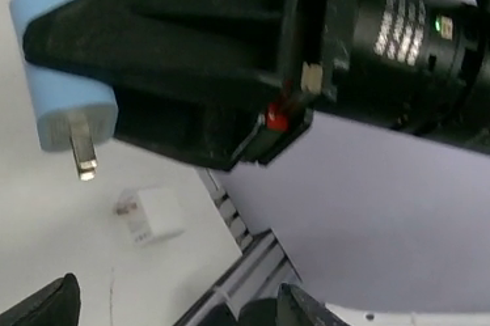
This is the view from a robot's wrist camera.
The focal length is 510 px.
How far should you strafe to line up with the prong?
A) left 1.4 inches B) right 1.4 inches

A)

Is the gripper currently to the right of the white charger block, so that it must move left?
A) No B) Yes

B)

Along the gripper's forward direction, how far do the fingertips have left to the prong?
A) 0.4 inches B) 2.1 inches C) 4.6 inches D) 1.0 inches

B)

What is the projected distance from the fingertips to the white charger block along the approach direction?
A) 18.3 inches B) 54.5 inches C) 10.6 inches D) 31.6 inches

C)

